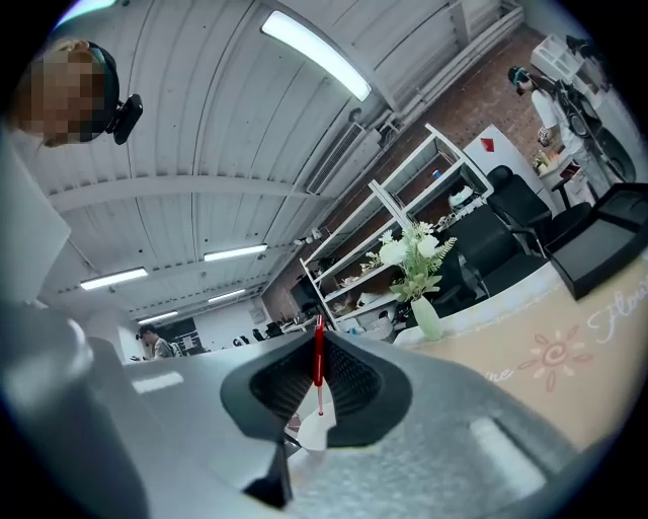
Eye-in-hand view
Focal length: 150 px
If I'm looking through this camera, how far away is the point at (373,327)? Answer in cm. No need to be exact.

197

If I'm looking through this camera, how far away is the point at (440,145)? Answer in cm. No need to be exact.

148

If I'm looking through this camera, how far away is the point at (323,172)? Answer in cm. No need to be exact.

218

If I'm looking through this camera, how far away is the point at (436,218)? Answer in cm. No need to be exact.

181

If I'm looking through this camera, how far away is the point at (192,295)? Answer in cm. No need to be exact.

359

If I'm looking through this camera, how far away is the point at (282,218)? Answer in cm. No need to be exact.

313

